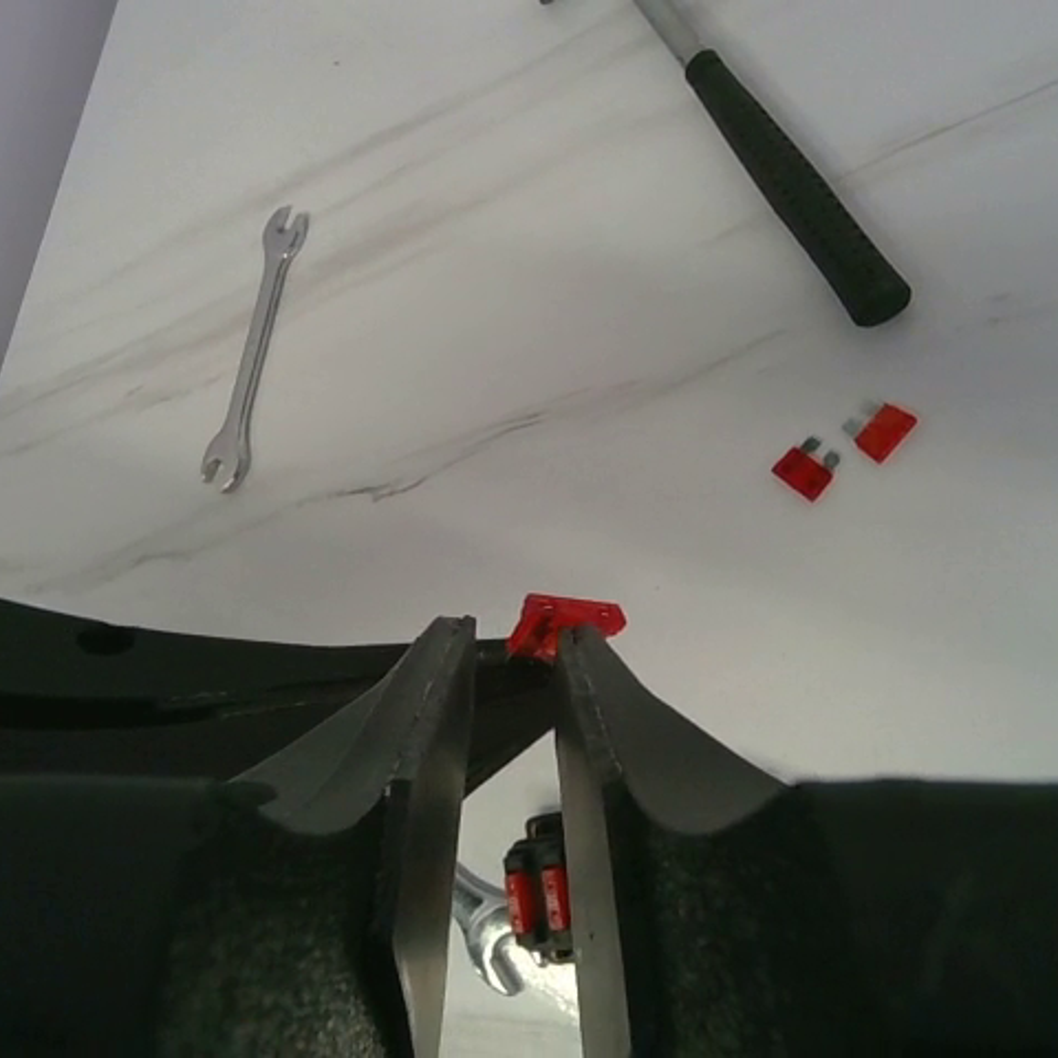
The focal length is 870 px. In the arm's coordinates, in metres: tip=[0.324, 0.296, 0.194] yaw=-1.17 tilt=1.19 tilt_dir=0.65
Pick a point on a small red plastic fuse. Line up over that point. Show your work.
Small red plastic fuse: at (549, 616)
Spot straight below the gripper: (519, 643)
Error right in the image ≈ 0.009 m
Error up in the image ≈ 0.004 m
Image right, in the arm's axes = (cos(yaw), sin(yaw)) = (cos(-1.17), sin(-1.17)) = (0.390, -0.921)
Image up, in the arm's axes = (-sin(yaw), cos(yaw)) = (0.921, 0.390)
Move = error right × image right + error up × image up = 0.009 × (0.390, -0.921) + 0.004 × (0.921, 0.390) = (0.007, -0.007) m
New position = tip + move = (0.324, 0.296) + (0.007, -0.007) = (0.331, 0.289) m
Distance to move = √(0.007² + (-0.007)²) = 0.010 m
Lined up before moving (within 0.02 m)? 0.010 < 0.02, so yes
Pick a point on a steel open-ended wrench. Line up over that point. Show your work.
Steel open-ended wrench: at (230, 452)
Spot straight below the gripper: (519, 643)
Error right in the image ≈ -0.282 m
Error up in the image ≈ 0.134 m
Image right, in the arm's axes = (cos(yaw), sin(yaw)) = (cos(-1.17), sin(-1.17)) = (0.390, -0.921)
Image up, in the arm's axes = (-sin(yaw), cos(yaw)) = (0.921, 0.390)
Move = error right × image right + error up × image up = -0.282 × (0.390, -0.921) + 0.134 × (0.921, 0.390) = (0.013, 0.312) m
New position = tip + move = (0.324, 0.296) + (0.013, 0.312) = (0.337, 0.608) m
Distance to move = √(0.013² + 0.312²) = 0.312 m
Lined up before moving (within 0.02 m)? 0.312 ≥ 0.02, so no
